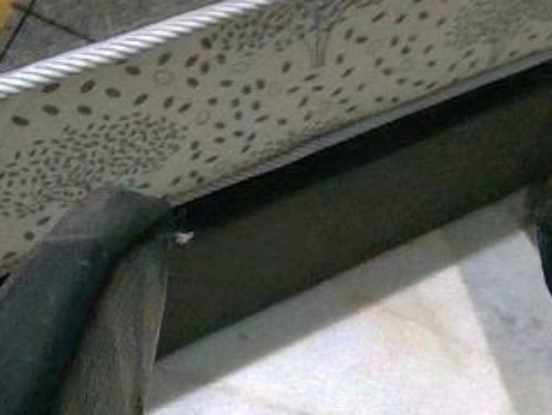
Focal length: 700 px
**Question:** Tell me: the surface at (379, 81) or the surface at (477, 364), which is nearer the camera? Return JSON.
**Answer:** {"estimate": "surface at (379, 81)"}

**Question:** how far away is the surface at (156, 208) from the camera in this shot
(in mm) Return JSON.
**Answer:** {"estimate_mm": 93}

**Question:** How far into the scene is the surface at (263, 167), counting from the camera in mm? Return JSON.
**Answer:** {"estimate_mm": 456}

